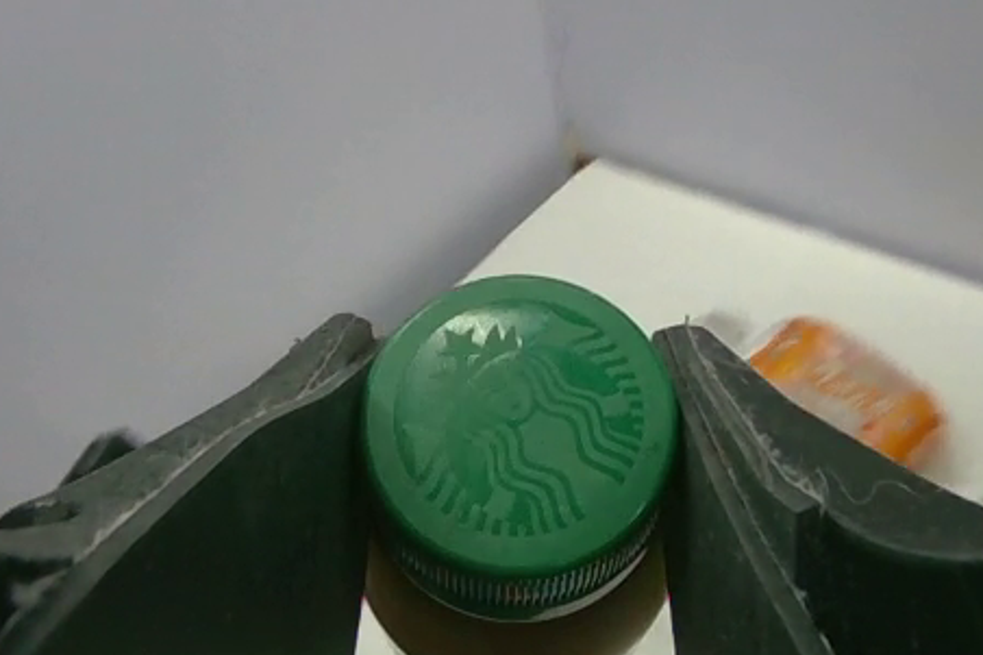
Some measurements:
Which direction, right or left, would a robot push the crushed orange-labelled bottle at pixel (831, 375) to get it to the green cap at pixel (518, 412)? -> left
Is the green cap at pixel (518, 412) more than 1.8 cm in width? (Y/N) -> Y
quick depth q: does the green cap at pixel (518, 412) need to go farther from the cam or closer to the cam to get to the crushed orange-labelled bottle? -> farther
